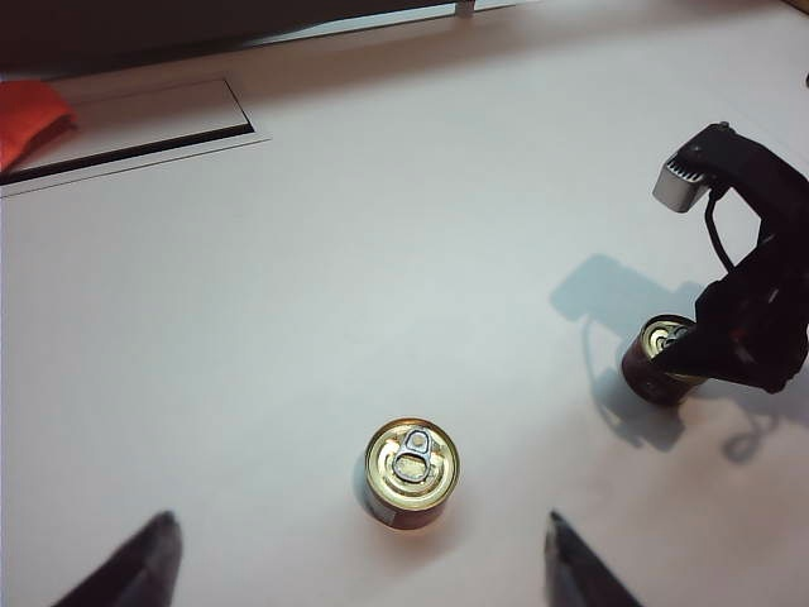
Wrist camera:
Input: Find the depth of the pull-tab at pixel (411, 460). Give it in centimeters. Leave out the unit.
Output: 32.8
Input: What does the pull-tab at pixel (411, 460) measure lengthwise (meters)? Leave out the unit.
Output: 0.031
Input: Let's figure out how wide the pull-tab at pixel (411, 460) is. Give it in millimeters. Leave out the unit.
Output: 19
